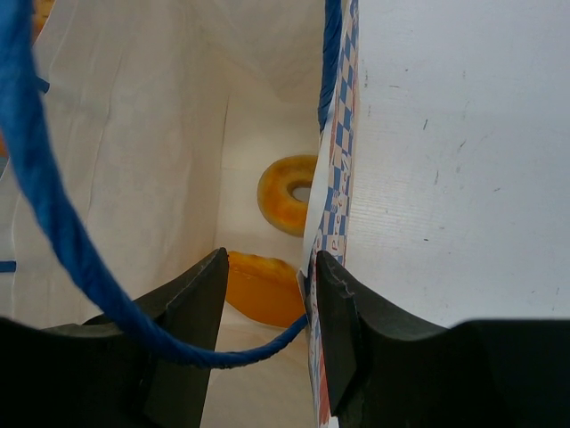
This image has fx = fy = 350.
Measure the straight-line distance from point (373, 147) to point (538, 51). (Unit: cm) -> About 20 cm.
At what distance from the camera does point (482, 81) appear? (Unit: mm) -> 381 mm, roughly.
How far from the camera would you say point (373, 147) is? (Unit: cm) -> Estimated at 39 cm.
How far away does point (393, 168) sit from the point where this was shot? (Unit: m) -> Depth: 0.39 m.
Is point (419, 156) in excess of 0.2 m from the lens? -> Yes
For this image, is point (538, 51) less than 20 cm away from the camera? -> No
